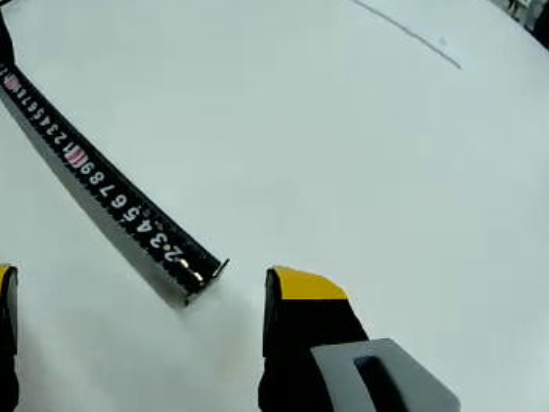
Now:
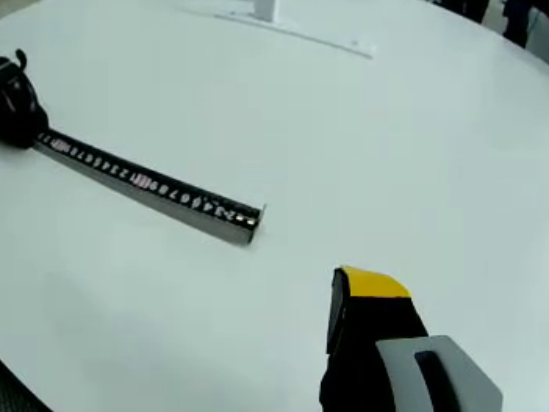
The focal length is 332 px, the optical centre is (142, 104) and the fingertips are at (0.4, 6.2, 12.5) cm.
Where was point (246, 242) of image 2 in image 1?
[182, 302]
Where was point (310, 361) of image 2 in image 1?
out of view
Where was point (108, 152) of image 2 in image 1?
[54, 106]
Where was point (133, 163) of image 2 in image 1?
[75, 130]
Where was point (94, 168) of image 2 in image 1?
[31, 121]
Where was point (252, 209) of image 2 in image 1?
[208, 257]
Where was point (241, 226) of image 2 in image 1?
[179, 279]
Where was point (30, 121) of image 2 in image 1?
out of view
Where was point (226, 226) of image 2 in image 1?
[157, 268]
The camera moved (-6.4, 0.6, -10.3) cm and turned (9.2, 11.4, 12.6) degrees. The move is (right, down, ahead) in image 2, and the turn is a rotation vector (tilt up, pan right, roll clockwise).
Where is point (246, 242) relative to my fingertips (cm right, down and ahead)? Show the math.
Same point in image 1: (182, 302)
Lens distortion: large, but it mostly cancels out here
Corrected for the turn = (182, 302) rotated by (-9.2, -11.4, -12.6) degrees = (170, 370)
Shift in y = 370 - 242 = 128 px
Pixels from centre = 370 - 104 = 266 px
Depth = (focal length · move down - pixels from centre · move ahead) / shift = (332 · 0.6 - 266 · (-10.3)) / 128 = (199.2 - (-2739.8)) / 128 = 2939 / 128 = 23.0 cm
Right of the camera ≈ 7.9 cm
Down from the camera ≈ 10.5 cm
From the fingertips = (right, down, depth) - fingertips = (7.9, 10.5, 23.0) - (0.4, 6.2, 12.5) = (7.5, 4.3, 10.5) cm
Between the fingers? no
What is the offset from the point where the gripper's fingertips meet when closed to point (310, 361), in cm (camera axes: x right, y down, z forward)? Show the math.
Same point in image 1: out of view, so can't triangulate
Depth by eye ≈ 14.5 cm
Right of the camera ≈ 10.8 cm
Down from the camera ≈ 16.4 cm
From the fingertips = (right, down, depth) - fingertips = (10.8, 16.4, 14.5) - (0.4, 6.2, 12.5) = (10.4, 10.2, 2.0) cm
Between the fingers? no
